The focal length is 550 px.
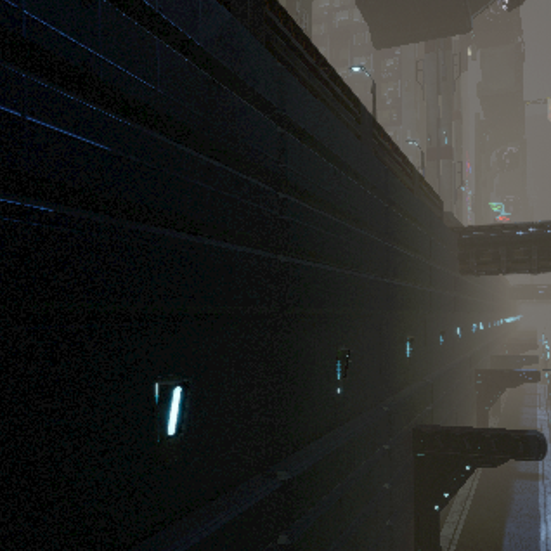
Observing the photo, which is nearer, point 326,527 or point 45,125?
point 45,125

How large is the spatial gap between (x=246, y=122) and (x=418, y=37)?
32337 mm

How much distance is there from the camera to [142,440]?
5427 mm

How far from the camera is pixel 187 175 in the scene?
601 cm

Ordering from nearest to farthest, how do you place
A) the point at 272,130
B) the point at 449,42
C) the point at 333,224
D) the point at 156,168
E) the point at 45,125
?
1. the point at 45,125
2. the point at 156,168
3. the point at 272,130
4. the point at 333,224
5. the point at 449,42

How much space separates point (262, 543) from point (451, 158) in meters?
43.5

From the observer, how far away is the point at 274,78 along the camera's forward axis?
805 cm

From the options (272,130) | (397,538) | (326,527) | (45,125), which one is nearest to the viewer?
(45,125)

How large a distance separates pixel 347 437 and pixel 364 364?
86.8 inches

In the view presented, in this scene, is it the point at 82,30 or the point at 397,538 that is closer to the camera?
the point at 82,30

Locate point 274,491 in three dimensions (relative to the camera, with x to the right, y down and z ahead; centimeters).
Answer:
(1, 298, 741)

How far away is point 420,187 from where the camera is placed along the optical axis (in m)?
20.4

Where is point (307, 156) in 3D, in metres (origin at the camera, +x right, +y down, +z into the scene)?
(0.56, -1.85, 9.03)

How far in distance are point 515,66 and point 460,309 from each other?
5778cm

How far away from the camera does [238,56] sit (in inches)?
281

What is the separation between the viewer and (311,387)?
9.29 meters

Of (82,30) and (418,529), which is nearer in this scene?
(82,30)

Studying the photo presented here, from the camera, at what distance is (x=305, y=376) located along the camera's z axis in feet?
29.9

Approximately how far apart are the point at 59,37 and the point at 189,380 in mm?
3240

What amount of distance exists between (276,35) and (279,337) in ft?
15.8

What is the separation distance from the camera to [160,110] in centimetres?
566

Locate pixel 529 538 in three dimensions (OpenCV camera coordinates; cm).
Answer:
(928, 961, 1867)

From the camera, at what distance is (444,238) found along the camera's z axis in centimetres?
2184
